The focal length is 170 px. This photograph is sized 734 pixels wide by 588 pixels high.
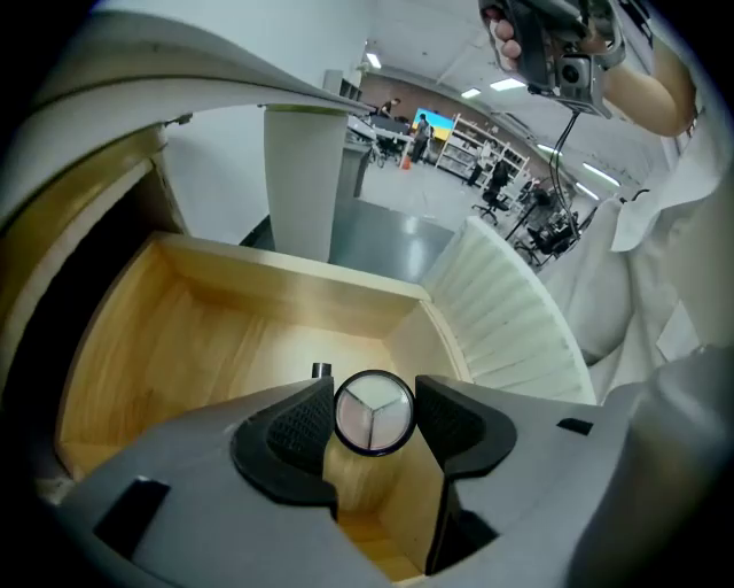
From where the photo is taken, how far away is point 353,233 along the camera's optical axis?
1248mm

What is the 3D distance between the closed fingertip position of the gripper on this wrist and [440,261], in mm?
92

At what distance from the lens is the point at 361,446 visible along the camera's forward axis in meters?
0.076

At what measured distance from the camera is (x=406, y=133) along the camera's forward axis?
282.4 centimetres

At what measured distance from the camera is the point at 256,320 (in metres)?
0.183

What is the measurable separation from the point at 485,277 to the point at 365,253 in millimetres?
1101

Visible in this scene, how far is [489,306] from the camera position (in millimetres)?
98

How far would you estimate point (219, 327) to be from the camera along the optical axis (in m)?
0.164

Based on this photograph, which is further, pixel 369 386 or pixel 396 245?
pixel 396 245

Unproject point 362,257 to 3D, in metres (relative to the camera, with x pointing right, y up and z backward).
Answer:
(-0.053, 0.236, -1.131)

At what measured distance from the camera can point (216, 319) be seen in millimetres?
167

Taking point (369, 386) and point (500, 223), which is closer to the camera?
point (369, 386)

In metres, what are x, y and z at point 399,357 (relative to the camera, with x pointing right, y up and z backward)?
(0.033, -0.073, -0.190)

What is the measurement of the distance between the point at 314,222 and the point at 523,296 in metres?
0.728

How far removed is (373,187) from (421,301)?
2.404 meters

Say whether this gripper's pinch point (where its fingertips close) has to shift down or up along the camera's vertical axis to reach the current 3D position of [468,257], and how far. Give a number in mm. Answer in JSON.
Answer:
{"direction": "up", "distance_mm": 77}

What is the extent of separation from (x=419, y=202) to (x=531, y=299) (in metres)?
2.489

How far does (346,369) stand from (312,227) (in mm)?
652

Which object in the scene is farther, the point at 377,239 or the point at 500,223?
the point at 500,223

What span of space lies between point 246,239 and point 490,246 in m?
1.122

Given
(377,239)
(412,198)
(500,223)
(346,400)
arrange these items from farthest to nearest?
1. (500,223)
2. (412,198)
3. (377,239)
4. (346,400)

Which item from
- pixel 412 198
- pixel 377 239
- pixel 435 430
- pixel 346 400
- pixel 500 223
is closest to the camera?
pixel 435 430

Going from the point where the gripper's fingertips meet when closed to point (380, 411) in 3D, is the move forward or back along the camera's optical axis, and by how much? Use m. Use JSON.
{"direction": "back", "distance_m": 0.024}

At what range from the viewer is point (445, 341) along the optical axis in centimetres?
12.6

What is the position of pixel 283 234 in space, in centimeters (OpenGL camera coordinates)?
(-37.9, 25.5, -68.7)

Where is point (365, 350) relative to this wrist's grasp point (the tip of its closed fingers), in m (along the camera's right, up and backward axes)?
(-0.015, -0.017, -0.095)

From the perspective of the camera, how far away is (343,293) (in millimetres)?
144
